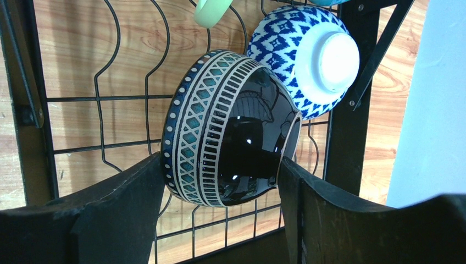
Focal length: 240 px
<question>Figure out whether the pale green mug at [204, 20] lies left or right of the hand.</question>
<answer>Left.</answer>
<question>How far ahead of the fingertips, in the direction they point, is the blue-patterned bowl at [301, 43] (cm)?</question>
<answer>9.7cm.</answer>
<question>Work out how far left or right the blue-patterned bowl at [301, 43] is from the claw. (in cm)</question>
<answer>Right by 6.4cm.</answer>
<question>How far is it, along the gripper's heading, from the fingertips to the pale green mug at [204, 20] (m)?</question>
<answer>0.079m.</answer>
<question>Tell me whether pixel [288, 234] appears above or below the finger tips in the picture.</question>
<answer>Below.</answer>
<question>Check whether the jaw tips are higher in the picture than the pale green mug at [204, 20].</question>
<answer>No.</answer>
